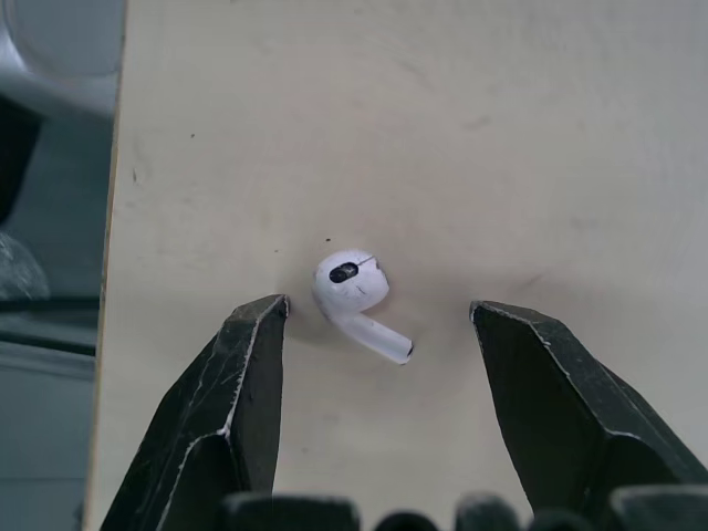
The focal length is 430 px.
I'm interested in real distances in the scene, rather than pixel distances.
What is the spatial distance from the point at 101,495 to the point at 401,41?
0.467ft

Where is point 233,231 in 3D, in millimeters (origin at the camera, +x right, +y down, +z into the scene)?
(-30, -9, 106)

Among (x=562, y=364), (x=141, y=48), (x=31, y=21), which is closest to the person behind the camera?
(x=562, y=364)

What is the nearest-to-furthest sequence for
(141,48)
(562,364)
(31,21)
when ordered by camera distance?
(562,364)
(141,48)
(31,21)

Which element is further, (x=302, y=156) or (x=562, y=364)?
(x=302, y=156)

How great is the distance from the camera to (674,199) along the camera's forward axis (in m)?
0.10

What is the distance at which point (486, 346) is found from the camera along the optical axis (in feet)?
0.34

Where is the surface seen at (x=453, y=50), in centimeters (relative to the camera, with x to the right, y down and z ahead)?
(2.3, -5.3, 10.4)

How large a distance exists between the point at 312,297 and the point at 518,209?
56mm

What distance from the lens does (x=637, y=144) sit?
10.3cm

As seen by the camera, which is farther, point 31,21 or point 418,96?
point 31,21

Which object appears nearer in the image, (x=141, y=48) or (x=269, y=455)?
(x=269, y=455)

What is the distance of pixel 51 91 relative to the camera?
0.22 m

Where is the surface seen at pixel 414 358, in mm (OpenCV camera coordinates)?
(15, 24, 113)

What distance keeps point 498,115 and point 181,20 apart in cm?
7.8

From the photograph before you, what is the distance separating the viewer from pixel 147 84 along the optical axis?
0.10 m

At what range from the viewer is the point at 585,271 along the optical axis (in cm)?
10.6

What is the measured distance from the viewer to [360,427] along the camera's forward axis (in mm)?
116

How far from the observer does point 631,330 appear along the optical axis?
10.6cm

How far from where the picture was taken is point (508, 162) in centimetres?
10.6

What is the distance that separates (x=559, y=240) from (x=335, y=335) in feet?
0.20

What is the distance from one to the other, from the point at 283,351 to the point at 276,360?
0.056 ft

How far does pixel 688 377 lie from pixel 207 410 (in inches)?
4.46
